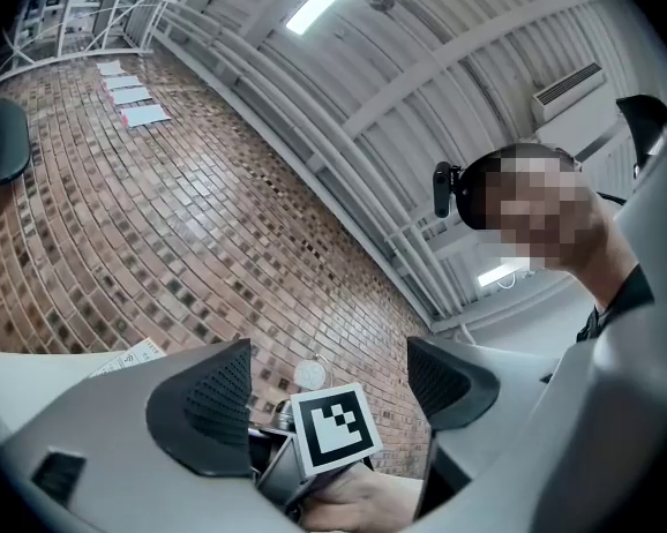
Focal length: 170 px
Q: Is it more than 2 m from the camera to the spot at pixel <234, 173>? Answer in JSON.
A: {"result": false}
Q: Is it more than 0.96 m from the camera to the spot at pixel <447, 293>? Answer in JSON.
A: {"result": true}
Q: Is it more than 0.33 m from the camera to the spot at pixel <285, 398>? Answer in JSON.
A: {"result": true}
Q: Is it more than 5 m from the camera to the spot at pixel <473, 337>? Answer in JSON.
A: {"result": false}
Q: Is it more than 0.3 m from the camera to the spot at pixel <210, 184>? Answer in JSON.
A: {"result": true}
